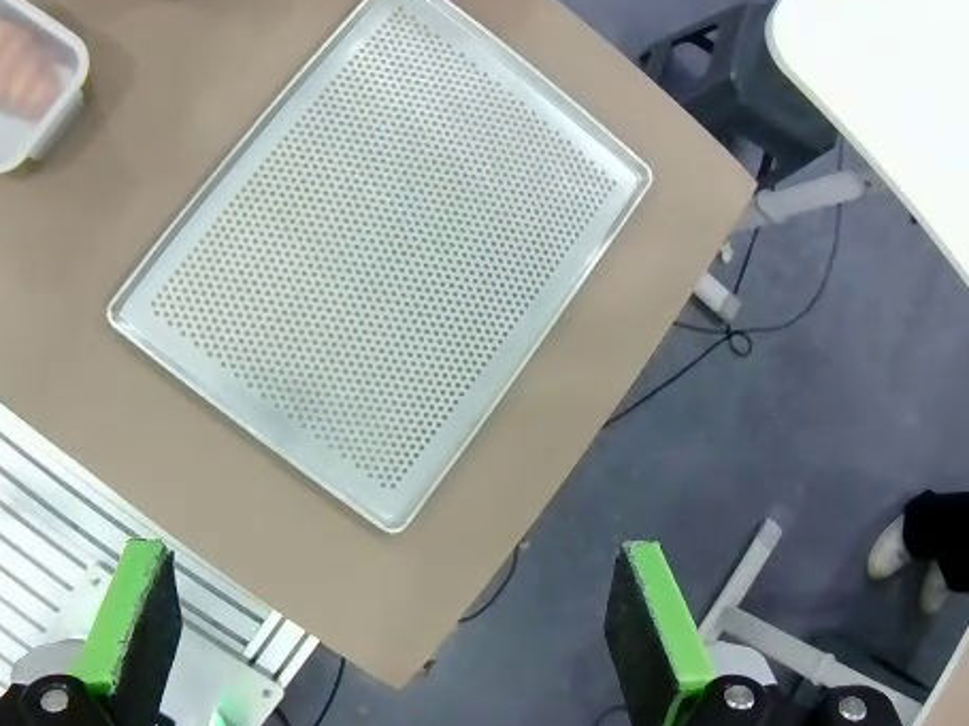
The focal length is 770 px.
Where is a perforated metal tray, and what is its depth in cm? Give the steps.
Position in the image: (358, 284)
Endpoints: (246, 137), (529, 357)
Span in the image = sqrt((529 - 246)**2 + (357 - 137)**2) = 358 px
Actual span ~ 30.7 cm
Distance = focal length * actual span / span in the image = 770 * 30.7 / 358 = 66.0 cm
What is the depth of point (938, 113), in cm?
76.4
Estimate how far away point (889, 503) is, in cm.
175.4
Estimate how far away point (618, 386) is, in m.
0.680
